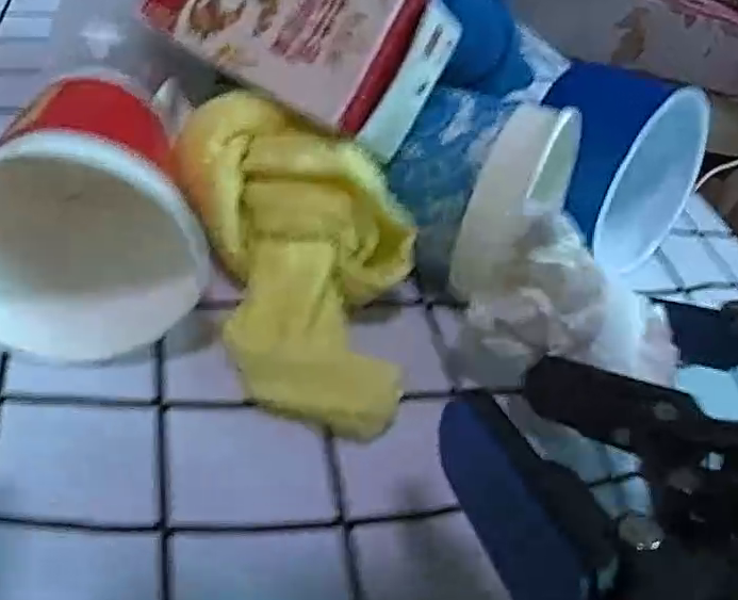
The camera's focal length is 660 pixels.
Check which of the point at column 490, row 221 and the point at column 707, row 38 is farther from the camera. The point at column 707, row 38
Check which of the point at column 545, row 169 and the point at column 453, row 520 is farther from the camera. The point at column 545, row 169
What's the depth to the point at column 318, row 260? ~18.8 centimeters
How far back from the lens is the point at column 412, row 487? ~17.6 centimeters
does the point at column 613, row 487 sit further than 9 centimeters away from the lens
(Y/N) Y
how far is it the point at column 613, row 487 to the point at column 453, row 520 ~5.9 centimeters
